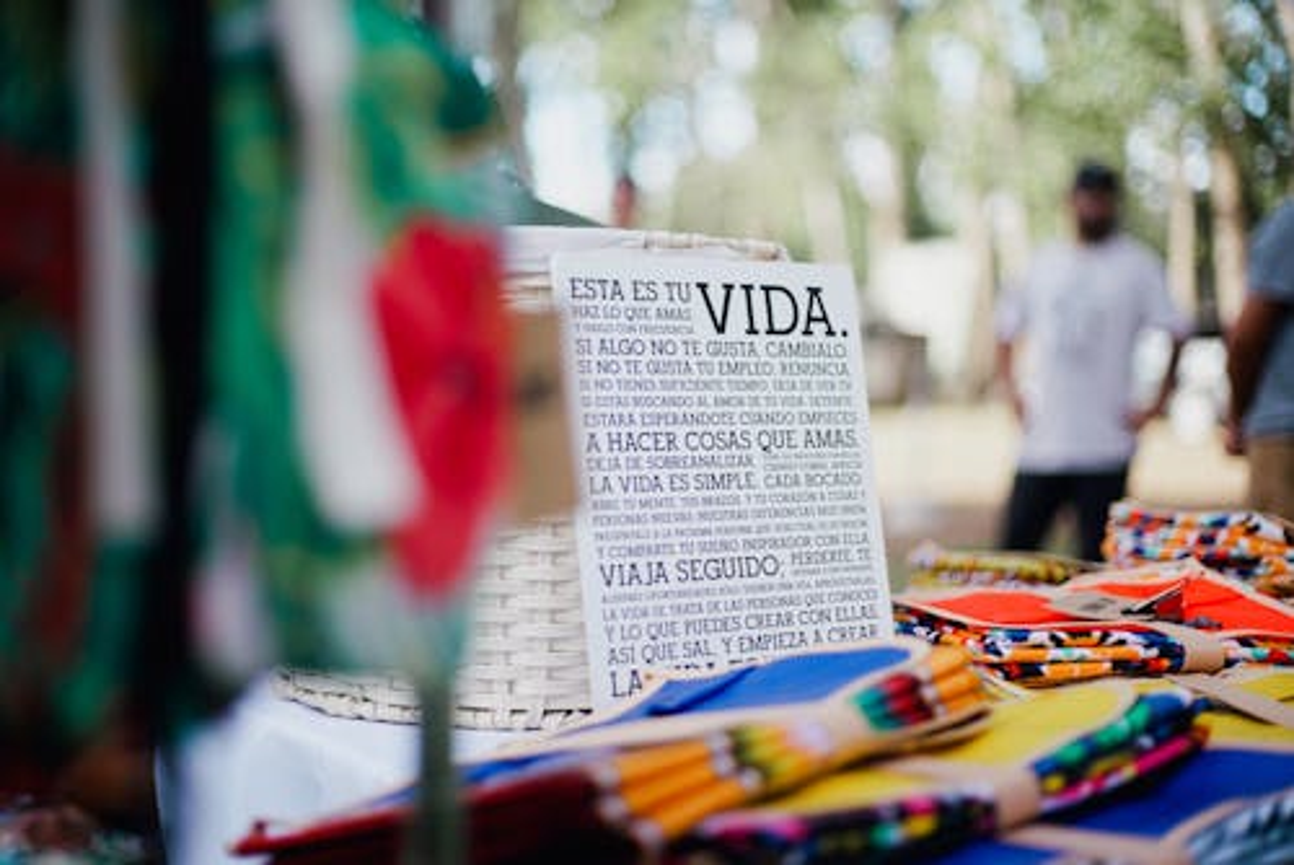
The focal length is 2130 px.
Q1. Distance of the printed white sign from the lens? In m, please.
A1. By my estimate, the printed white sign is 1.65 m from the camera.

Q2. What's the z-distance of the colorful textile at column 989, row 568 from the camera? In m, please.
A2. From the lens, the colorful textile at column 989, row 568 is about 2.00 m away.

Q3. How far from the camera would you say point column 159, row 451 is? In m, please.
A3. The z-distance from the camera to point column 159, row 451 is 1.06 m.

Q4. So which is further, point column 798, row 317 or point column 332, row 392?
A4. Of the pair point column 798, row 317 and point column 332, row 392, the one farther out is point column 798, row 317.

